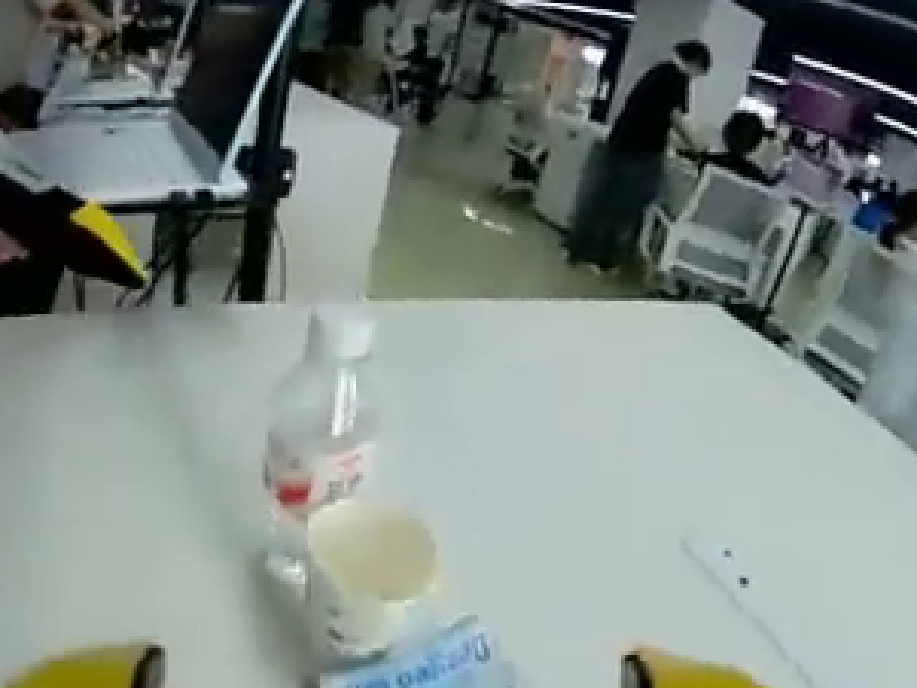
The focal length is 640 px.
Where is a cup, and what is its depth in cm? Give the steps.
Location: (373, 552)
Edge pixels: (309, 578), (437, 578)
Size in the image = 437 - 309 = 128 px
True size ≈ 6.2 cm
Distance = focal length · true size / size in the image = 640 · 6.2 / 128 = 31.0 cm
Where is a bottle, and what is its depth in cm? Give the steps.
Location: (318, 458)
Edge pixels: (266, 449), (373, 449)
Size in the image = 373 - 266 = 107 px
True size ≈ 5.7 cm
Distance = focal length · true size / size in the image = 640 · 5.7 / 107 = 34.1 cm
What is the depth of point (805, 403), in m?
0.783
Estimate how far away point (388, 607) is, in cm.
29.1
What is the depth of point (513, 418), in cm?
60.2
